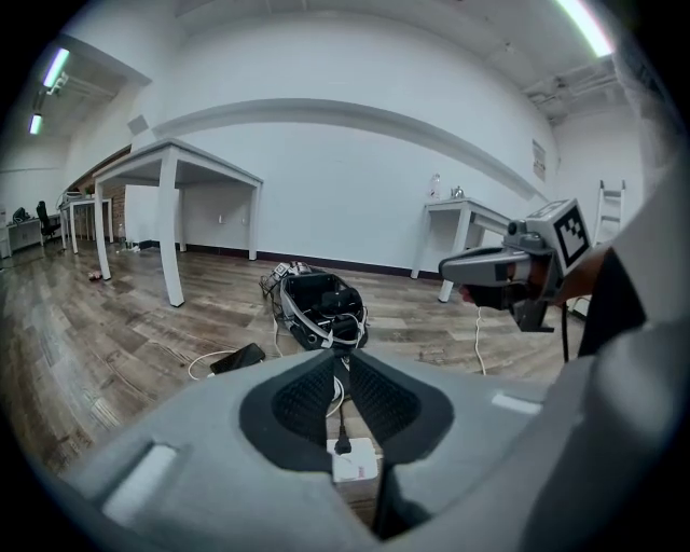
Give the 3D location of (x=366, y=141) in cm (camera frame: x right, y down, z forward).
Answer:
(19.5, -117.3, 122.8)

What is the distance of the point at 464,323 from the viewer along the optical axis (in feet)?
2.687

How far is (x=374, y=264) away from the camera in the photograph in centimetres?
158.0

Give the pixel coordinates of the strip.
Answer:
(356,465)

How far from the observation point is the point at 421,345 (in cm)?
62.9

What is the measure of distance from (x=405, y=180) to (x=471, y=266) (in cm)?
152.9

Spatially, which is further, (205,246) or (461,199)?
(205,246)

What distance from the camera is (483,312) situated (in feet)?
3.250

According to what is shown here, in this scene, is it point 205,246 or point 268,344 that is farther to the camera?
point 205,246

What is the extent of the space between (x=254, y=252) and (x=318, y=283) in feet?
3.236

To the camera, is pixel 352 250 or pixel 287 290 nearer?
pixel 287 290

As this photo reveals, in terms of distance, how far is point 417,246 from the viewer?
5.105 ft

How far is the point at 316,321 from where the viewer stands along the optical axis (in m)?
0.625

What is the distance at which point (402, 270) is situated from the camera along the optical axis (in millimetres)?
1614

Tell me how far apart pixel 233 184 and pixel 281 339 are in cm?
150.6

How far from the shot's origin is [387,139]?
1.226 meters

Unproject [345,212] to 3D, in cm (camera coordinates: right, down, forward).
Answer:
(1.1, -53.5, 142.1)

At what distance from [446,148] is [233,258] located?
2424mm
